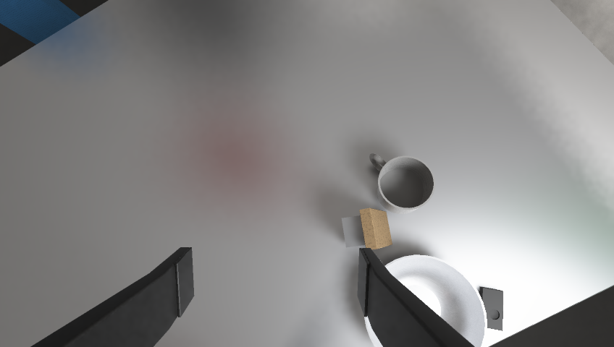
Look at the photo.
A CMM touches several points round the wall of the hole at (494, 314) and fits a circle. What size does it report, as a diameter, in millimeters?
~16 millimeters
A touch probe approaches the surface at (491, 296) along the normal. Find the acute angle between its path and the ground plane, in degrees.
~90 deg
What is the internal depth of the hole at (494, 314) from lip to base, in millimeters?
~4 millimeters
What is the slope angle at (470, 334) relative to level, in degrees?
~58 deg
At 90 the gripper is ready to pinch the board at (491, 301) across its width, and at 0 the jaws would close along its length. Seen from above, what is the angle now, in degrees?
~82 deg
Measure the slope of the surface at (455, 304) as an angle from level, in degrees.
~38 deg
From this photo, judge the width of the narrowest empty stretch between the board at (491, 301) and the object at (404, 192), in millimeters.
~164 millimeters
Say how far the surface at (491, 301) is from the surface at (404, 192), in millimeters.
~225 millimeters
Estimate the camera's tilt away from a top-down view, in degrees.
~16 deg
